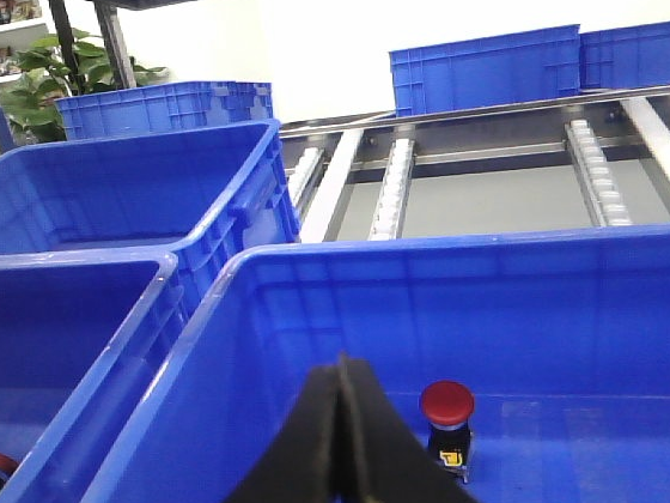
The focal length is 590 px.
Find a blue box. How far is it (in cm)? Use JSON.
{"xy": [178, 104], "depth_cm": 157.5}
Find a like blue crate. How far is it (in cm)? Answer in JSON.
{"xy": [200, 194], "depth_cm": 85.3}
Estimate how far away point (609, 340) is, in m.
0.463
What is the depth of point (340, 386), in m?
0.101
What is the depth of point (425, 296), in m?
0.473
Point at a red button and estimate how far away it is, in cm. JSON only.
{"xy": [446, 402], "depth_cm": 42.7}
